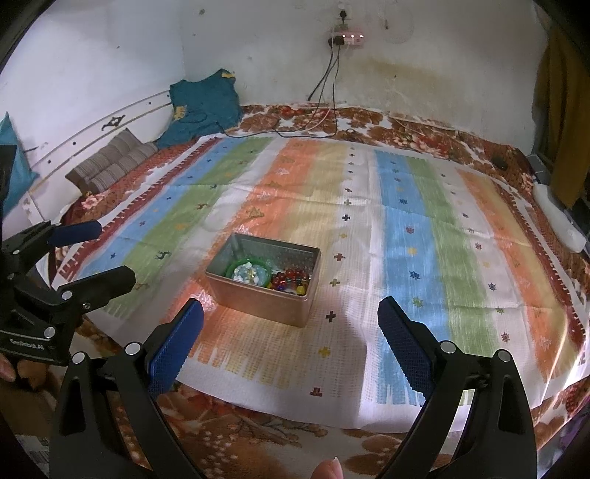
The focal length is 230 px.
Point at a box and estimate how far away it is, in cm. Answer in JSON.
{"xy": [279, 306], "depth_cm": 27.2}
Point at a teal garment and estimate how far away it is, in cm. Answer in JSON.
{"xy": [207, 104], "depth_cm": 94.8}
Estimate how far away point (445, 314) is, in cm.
28.8
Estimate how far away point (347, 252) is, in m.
0.390
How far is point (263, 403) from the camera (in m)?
0.199
